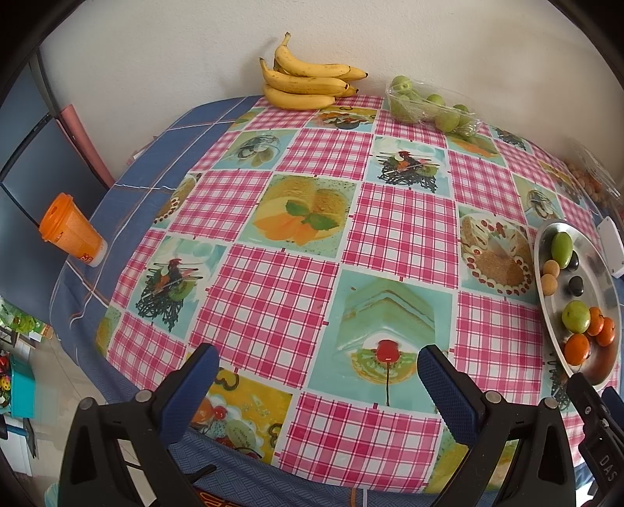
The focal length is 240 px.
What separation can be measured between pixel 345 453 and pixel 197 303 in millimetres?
198

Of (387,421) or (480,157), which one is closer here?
(387,421)

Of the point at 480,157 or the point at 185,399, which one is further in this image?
the point at 480,157

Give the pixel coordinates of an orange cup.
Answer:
(72, 230)

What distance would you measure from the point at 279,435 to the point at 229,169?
1.144 feet

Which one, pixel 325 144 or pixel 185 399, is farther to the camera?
pixel 325 144

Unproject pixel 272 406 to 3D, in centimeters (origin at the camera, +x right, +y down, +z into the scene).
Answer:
(-3.6, 10.9, 17.4)

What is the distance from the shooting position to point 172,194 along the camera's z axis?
12.68 inches

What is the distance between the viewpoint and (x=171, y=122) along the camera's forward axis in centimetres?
59.1

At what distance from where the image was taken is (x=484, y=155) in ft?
0.965

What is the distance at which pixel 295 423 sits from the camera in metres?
0.166

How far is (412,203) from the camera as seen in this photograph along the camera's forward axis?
25.8 centimetres

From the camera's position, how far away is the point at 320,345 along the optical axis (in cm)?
19.6

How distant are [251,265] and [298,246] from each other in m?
0.053

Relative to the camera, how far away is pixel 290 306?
21.6 centimetres

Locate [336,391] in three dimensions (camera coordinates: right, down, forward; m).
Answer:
(0.017, 0.094, 0.177)

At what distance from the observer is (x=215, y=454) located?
0.146 metres

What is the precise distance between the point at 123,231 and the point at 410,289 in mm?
431
